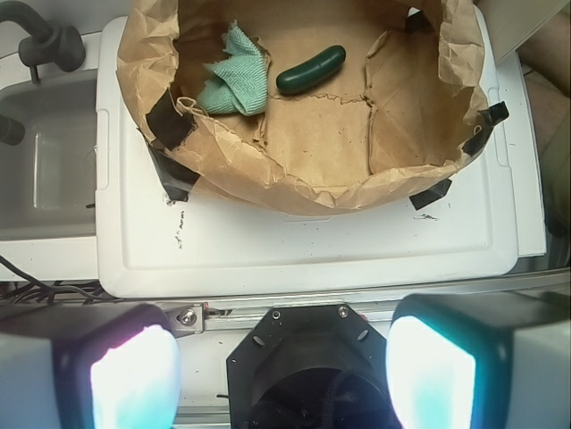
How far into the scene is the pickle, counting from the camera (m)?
0.27m.
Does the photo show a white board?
Yes.
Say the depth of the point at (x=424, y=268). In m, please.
0.27m.
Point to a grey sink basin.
(x=44, y=170)
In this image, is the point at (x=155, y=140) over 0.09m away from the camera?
Yes.
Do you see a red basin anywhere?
No.
